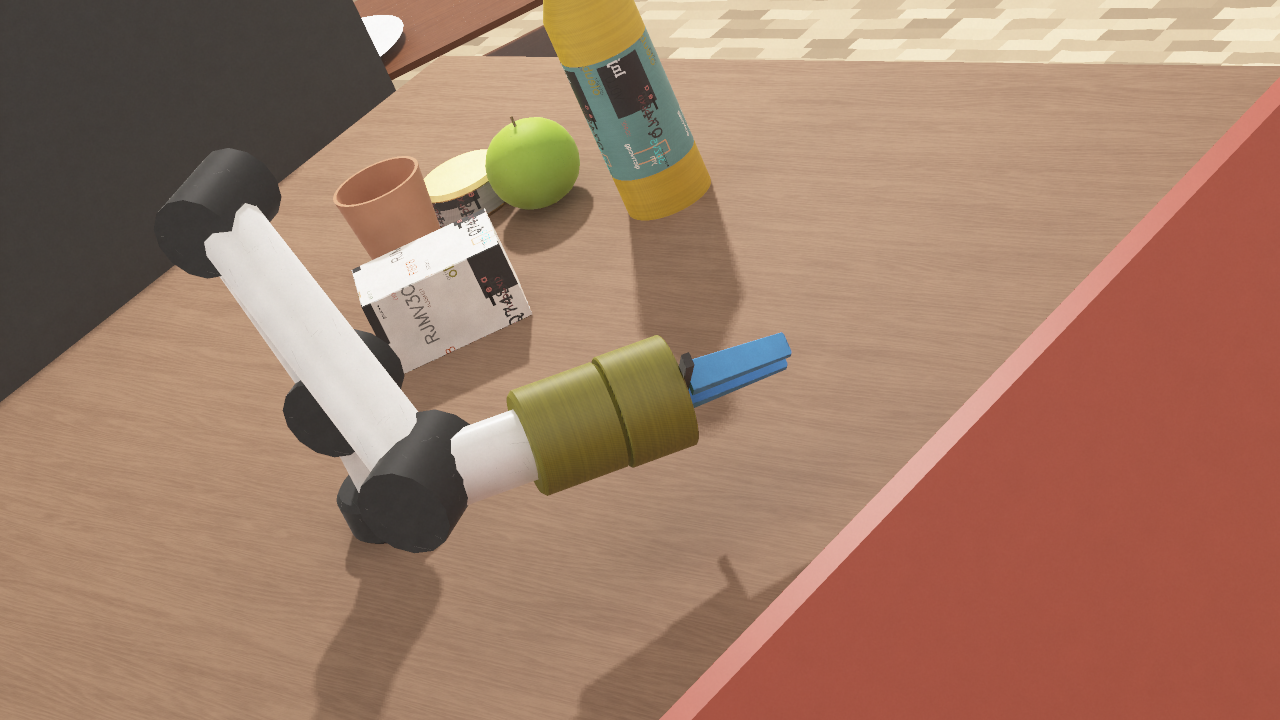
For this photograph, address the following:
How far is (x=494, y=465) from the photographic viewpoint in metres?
1.832

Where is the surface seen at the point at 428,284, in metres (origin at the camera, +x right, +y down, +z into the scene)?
(-0.170, -0.061, 2.275)

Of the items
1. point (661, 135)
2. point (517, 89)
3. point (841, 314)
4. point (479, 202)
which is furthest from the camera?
point (517, 89)

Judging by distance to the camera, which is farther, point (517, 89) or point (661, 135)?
point (517, 89)

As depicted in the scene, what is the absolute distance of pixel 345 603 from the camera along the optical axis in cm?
202.5

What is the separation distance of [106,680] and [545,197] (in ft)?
2.020

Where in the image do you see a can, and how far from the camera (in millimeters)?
(462, 188), 2490 millimeters

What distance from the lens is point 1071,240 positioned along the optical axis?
2.060m

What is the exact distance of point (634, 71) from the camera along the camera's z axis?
90.77 inches

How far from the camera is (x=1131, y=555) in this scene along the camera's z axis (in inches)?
69.30

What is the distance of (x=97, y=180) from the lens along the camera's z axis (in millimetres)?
2771

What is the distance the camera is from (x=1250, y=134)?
180.9 centimetres

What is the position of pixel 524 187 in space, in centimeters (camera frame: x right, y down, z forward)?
(-10.0, -14.9, 243.4)

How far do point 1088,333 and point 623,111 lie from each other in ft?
2.280

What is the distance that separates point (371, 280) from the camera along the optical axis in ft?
7.574

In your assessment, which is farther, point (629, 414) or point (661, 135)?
point (661, 135)

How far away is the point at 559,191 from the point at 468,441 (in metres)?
0.646

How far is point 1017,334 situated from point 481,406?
0.452 meters
